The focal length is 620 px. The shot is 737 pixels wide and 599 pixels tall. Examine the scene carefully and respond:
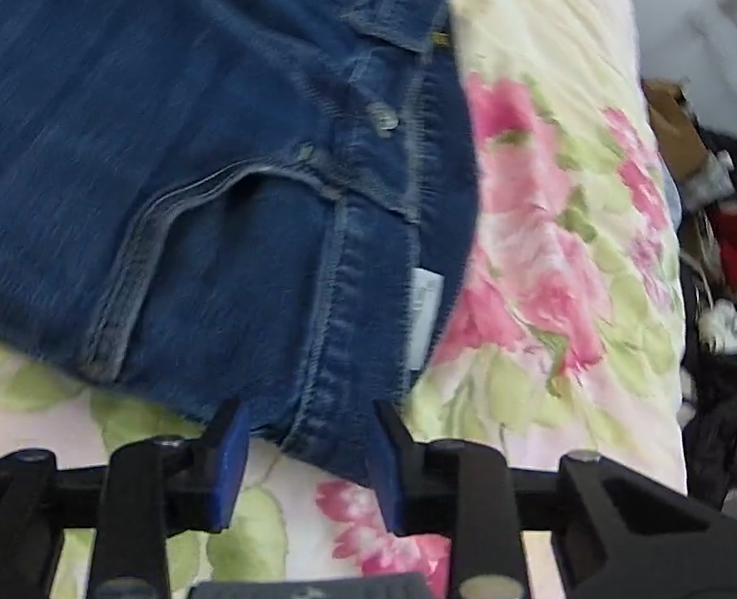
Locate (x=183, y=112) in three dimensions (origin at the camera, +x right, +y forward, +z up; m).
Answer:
(-0.077, 0.246, 0.078)

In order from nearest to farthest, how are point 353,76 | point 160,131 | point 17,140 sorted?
point 17,140, point 160,131, point 353,76

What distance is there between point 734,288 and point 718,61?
83.3 cm

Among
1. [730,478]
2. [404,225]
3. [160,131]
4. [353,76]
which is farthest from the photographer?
[730,478]

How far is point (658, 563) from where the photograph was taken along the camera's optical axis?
61 mm

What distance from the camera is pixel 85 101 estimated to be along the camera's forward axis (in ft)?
0.732

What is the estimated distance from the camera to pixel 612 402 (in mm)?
359

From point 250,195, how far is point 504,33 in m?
0.322

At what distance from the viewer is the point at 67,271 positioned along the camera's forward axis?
18.9 centimetres

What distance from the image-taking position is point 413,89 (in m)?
0.364

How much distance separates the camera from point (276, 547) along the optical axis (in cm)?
21.4

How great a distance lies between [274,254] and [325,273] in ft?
0.071

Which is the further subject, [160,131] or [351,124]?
[351,124]

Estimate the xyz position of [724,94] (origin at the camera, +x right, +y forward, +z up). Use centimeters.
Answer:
(138.6, 201.6, 75.6)

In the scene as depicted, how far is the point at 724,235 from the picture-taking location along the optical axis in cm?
189.2

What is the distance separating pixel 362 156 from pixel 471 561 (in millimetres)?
246

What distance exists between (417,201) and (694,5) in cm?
213.1

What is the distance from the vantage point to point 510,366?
0.965 feet

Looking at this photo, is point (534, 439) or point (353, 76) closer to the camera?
point (534, 439)

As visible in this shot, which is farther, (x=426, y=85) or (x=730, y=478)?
(x=730, y=478)

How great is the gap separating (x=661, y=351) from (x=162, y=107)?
36.6cm

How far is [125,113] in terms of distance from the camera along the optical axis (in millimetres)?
230

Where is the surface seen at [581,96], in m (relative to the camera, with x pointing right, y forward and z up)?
(0.185, 0.493, 0.170)
